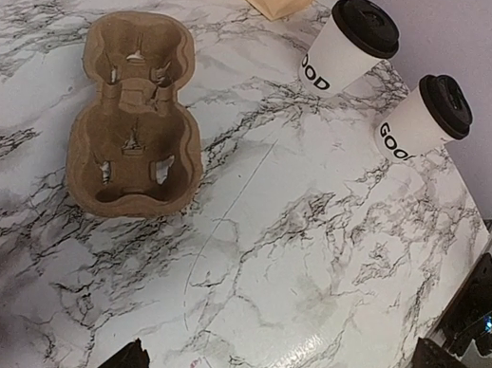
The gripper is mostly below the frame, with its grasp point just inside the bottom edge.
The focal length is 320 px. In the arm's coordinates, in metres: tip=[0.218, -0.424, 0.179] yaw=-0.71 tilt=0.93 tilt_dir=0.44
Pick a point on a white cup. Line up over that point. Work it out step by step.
White cup: pixel (358, 38)
Spot straight below the gripper: (181, 337)
Gap right in the picture ≈ 0.128 m
Gap up in the picture ≈ 0.279 m
Picture right, in the arm's axes = (cos(yaw), sin(yaw)) = (cos(-0.71), sin(-0.71)) = (0.758, -0.652)
Picture up, in the arm's axes = (-sin(yaw), cos(yaw)) = (0.652, 0.758)
Move = gap right × picture right + gap up × picture up = 0.128 × (0.758, -0.652) + 0.279 × (0.652, 0.758) = (0.279, 0.128) m
New position = tip + move = (0.218, -0.424) + (0.279, 0.128) = (0.497, -0.296) m
Length of the move = √(0.279² + 0.128²) = 0.307 m
Lined up before moving (within 0.02 m)? 0.307 ≥ 0.02, so no
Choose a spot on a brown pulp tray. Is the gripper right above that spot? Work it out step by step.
Brown pulp tray: pixel (134, 145)
Spot straight below the gripper: (181, 337)
Gap right in the picture ≈ -0.057 m
Gap up in the picture ≈ 0.160 m
Picture right, in the arm's axes = (cos(yaw), sin(yaw)) = (cos(-0.71), sin(-0.71)) = (0.758, -0.652)
Picture up, in the arm's axes = (-sin(yaw), cos(yaw)) = (0.652, 0.758)
Move = gap right × picture right + gap up × picture up = -0.057 × (0.758, -0.652) + 0.160 × (0.652, 0.758) = (0.061, 0.158) m
New position = tip + move = (0.218, -0.424) + (0.061, 0.158) = (0.279, -0.266) m
Length of the move = √(0.061² + 0.158²) = 0.169 m
Lined up (within 0.02 m)? 0.169 ≥ 0.02, so no
